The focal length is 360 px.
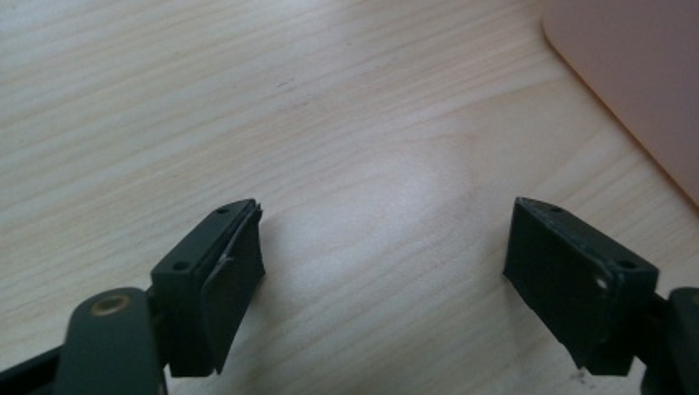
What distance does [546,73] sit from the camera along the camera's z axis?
13.1 centimetres

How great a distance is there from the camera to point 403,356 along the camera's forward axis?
99 millimetres

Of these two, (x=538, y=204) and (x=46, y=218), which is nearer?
(x=538, y=204)

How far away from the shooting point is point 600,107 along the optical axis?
0.126 meters

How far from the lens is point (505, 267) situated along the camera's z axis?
0.350 ft

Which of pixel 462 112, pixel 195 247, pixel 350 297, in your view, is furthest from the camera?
pixel 462 112

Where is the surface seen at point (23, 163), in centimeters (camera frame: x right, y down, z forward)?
(-10.5, -1.1, 11.5)

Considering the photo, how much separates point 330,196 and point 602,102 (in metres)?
0.103

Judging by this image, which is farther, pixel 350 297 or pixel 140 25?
pixel 140 25

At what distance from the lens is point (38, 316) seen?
10.0 cm

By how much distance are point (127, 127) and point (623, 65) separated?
0.163m

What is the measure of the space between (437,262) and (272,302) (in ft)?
0.164

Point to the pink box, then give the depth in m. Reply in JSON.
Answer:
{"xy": [635, 74], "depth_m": 0.111}

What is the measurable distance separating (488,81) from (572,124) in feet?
0.107

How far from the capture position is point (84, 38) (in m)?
0.131

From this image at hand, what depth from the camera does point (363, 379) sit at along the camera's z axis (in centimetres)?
9.7

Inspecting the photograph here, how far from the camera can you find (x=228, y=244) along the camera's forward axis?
74 mm

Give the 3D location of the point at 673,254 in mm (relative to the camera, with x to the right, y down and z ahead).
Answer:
(100, 17, 110)
